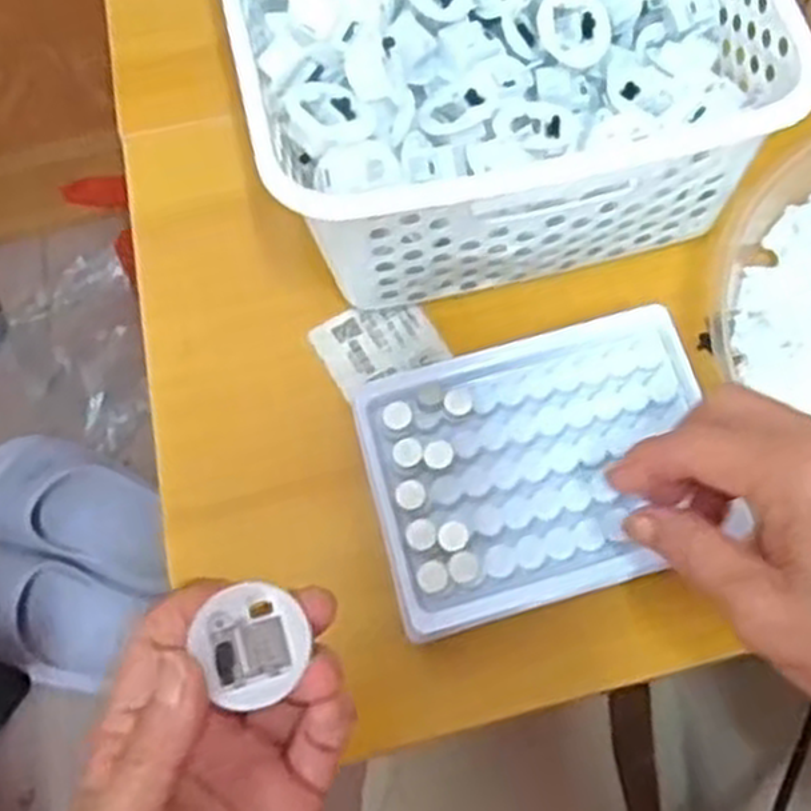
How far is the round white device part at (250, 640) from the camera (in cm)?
29.1
